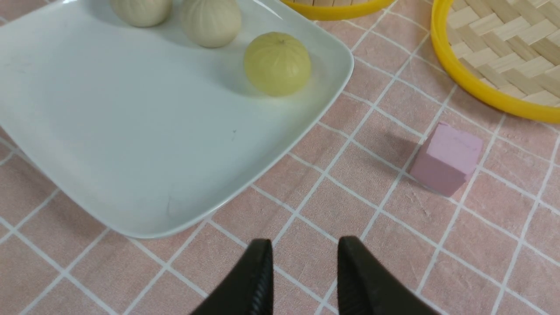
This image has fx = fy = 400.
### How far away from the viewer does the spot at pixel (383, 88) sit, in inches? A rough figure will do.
Looks like 14 in.

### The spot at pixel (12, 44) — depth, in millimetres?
Roughly 327 mm.

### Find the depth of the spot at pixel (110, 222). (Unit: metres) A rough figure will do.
0.25 m or so.

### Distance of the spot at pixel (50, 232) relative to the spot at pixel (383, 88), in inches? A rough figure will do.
11 in or so.

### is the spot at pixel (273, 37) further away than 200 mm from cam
Yes

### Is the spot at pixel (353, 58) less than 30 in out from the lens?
Yes

